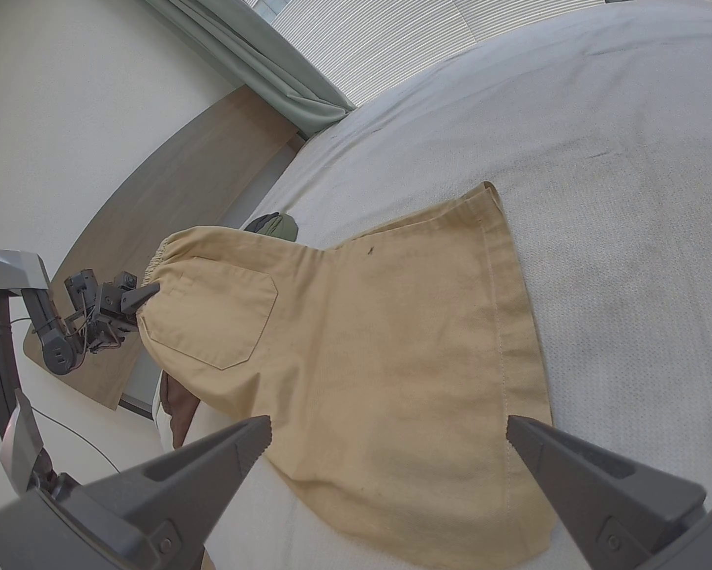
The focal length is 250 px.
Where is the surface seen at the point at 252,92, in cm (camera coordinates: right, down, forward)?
(-56.4, -99.3, 110.9)

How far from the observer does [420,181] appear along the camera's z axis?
0.29 meters

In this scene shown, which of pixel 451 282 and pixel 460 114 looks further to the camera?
pixel 460 114

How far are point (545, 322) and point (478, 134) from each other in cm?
26.5

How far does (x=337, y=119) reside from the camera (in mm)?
1110

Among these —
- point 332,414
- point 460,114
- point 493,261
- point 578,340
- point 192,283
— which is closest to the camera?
point 578,340

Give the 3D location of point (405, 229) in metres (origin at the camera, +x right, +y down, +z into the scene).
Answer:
(0.049, -0.056, 0.249)

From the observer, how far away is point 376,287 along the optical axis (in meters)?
0.24

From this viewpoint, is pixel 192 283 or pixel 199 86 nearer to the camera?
pixel 192 283

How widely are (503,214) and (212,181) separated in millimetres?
1135

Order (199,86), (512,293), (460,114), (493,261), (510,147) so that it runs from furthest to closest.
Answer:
(199,86) > (460,114) > (510,147) > (493,261) > (512,293)

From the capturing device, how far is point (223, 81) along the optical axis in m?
1.04

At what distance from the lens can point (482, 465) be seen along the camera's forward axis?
10.3 centimetres

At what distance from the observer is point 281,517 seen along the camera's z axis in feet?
0.53

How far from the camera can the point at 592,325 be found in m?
0.10

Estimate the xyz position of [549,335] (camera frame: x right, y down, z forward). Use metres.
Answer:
(0.106, 0.028, 0.114)

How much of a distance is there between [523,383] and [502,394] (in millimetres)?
13

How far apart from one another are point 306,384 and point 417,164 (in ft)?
1.00

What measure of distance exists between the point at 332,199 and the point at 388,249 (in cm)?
25.5

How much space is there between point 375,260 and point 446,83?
1.860 ft

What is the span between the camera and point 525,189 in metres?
0.18

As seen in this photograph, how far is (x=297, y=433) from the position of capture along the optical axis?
0.20 meters
